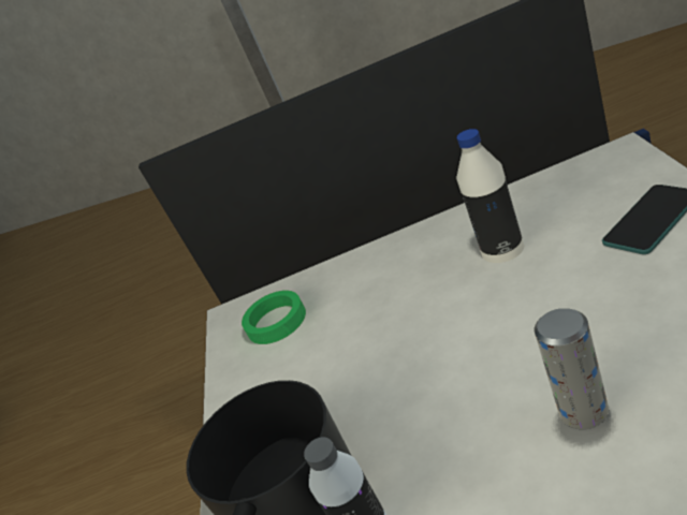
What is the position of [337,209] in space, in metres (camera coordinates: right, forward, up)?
(-0.011, 1.310, 0.091)

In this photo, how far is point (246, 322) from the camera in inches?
43.31

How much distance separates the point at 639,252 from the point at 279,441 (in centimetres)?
53.7

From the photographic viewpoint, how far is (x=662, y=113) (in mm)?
2572

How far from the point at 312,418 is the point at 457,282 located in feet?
1.016

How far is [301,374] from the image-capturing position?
38.71 inches

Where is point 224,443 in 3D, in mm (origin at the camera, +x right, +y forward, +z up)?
(-144, 846, -227)

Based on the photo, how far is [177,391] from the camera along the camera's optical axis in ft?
7.555

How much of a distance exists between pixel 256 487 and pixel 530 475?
329 mm

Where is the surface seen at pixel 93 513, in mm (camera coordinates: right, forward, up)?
(-707, 1981, -726)

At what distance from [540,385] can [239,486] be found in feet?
1.256

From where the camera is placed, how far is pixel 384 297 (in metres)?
1.057

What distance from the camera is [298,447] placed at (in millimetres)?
864

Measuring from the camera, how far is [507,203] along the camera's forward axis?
0.974 meters

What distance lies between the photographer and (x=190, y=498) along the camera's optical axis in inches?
74.24

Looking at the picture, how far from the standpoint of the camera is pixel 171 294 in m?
2.858

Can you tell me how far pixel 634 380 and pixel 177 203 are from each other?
32.70 inches

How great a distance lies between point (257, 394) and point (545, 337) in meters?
0.362
